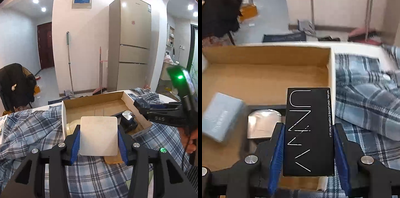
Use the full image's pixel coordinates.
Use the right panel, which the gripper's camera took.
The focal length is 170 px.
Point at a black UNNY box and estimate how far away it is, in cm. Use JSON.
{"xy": [309, 131], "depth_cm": 11.3}
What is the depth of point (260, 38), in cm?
167.0
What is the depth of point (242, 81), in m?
0.255
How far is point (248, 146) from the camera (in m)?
0.172
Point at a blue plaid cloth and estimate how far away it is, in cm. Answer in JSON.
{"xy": [399, 109], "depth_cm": 17.7}
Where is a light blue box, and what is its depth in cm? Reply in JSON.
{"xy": [222, 118], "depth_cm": 19.3}
